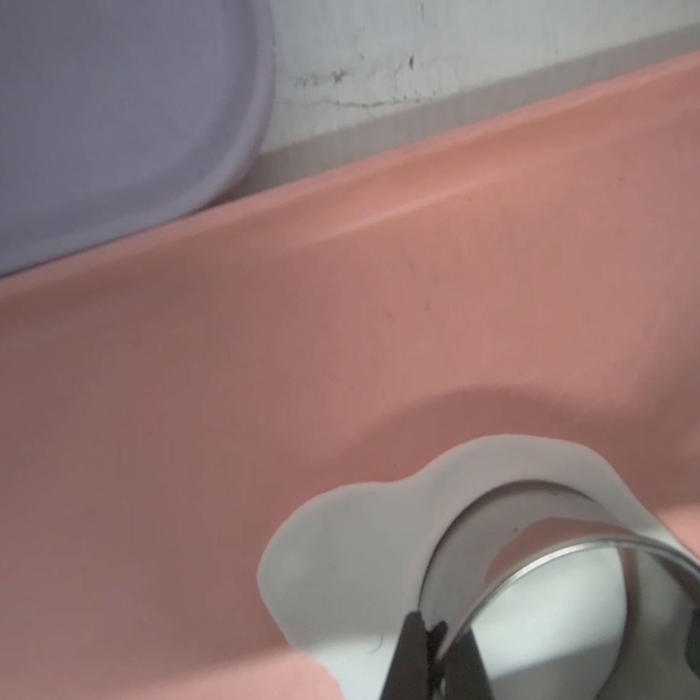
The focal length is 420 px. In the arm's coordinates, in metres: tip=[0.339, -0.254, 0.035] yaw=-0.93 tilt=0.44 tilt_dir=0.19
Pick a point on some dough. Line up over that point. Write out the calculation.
Dough: at (334, 547)
Going straight down, the gripper lands at: (394, 574)
Gap right in the picture ≈ -0.016 m
Gap up in the picture ≈ 0.004 m
Picture right, in the arm's axes = (cos(yaw), sin(yaw)) = (cos(-0.93), sin(-0.93)) = (0.598, -0.802)
Picture up, in the arm's axes = (-sin(yaw), cos(yaw)) = (0.802, 0.598)
Move = gap right × picture right + gap up × picture up = -0.016 × (0.598, -0.802) + 0.004 × (0.802, 0.598) = (-0.006, 0.015) m
Target = tip + move = (0.339, -0.254) + (-0.006, 0.015) = (0.333, -0.239) m
Distance to move = √((-0.006)² + 0.015²) = 0.016 m
Lined up before the move (within 0.02 m)? 0.016 < 0.02, so yes
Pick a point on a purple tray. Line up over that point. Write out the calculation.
Purple tray: at (41, 113)
Going straight down, the gripper lands at: (394, 574)
Gap right in the picture ≈ -0.077 m
Gap up in the picture ≈ 0.104 m
Picture right, in the arm's axes = (cos(yaw), sin(yaw)) = (cos(-0.93), sin(-0.93)) = (0.598, -0.802)
Picture up, in the arm's axes = (-sin(yaw), cos(yaw)) = (0.802, 0.598)
Move = gap right × picture right + gap up × picture up = -0.077 × (0.598, -0.802) + 0.104 × (0.802, 0.598) = (0.037, 0.124) m
Target = tip + move = (0.339, -0.254) + (0.037, 0.124) = (0.376, -0.130) m
Distance to move = √(0.037² + 0.124²) = 0.129 m
Lined up before the move (within 0.02 m)? 0.129 ≥ 0.02, so no
